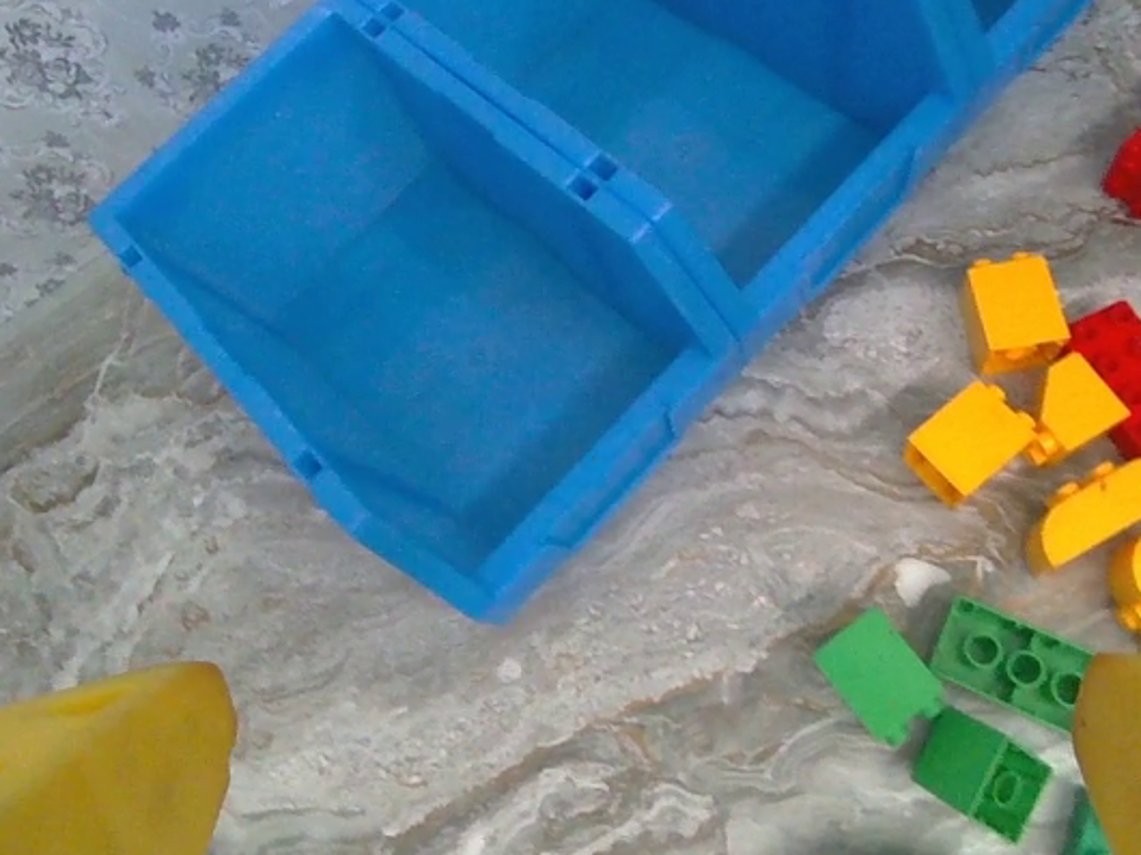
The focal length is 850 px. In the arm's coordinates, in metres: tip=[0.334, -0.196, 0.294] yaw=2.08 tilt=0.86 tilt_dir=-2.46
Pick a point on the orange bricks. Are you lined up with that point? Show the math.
Orange bricks: pixel (1012, 309)
Spot straight below the gripper: (787, 733)
Error right in the picture ~ 0.106 m
Error up in the picture ~ 0.161 m
Picture right, in the arm's axes = (cos(yaw), sin(yaw)) = (cos(2.08), sin(2.08)) = (-0.487, 0.873)
Picture up, in the arm's axes = (-sin(yaw), cos(yaw)) = (-0.873, -0.487)
Move = error right * picture right + error up * picture up = 0.106 * (-0.487, 0.873) + 0.161 * (-0.873, -0.487) = (-0.192, 0.014) m
New position = tip + move = (0.334, -0.196) + (-0.192, 0.014) = (0.142, -0.182) m
Length of the move = sqrt((-0.192)**2 + 0.014**2) = 0.193 m
Lined up (within 0.02 m)? 0.193 >= 0.02, so no
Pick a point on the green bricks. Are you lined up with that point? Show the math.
Green bricks: pixel (1015, 657)
Spot straight below the gripper: (787, 733)
Error right in the picture ~ 0.088 m
Error up in the picture ~ 0.025 m
Picture right, in the arm's axes = (cos(yaw), sin(yaw)) = (cos(2.08), sin(2.08)) = (-0.487, 0.873)
Picture up, in the arm's axes = (-sin(yaw), cos(yaw)) = (-0.873, -0.487)
Move = error right * picture right + error up * picture up = 0.088 * (-0.487, 0.873) + 0.025 * (-0.873, -0.487) = (-0.065, 0.065) m
New position = tip + move = (0.334, -0.196) + (-0.065, 0.065) = (0.269, -0.131) m
Length of the move = sqrt((-0.065)**2 + 0.065**2) = 0.092 m
Lined up (within 0.02 m)? 0.092 >= 0.02, so no
